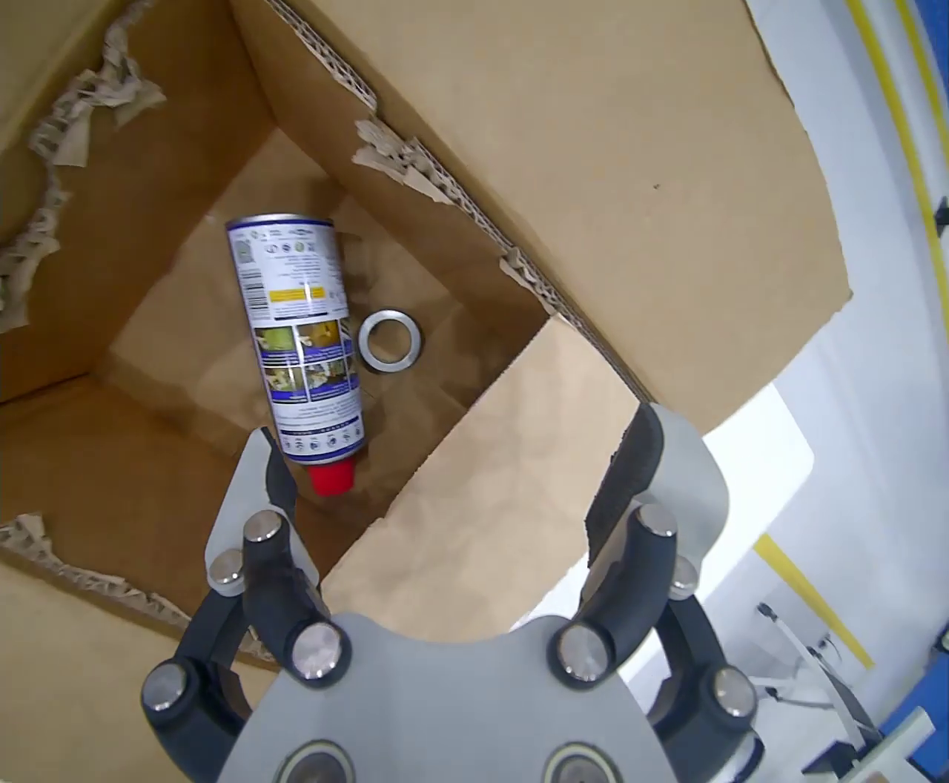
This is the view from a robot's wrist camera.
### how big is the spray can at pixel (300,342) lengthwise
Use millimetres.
200 mm

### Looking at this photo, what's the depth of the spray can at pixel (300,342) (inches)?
9.0 in

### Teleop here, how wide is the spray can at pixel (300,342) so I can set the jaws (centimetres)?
6.2 cm

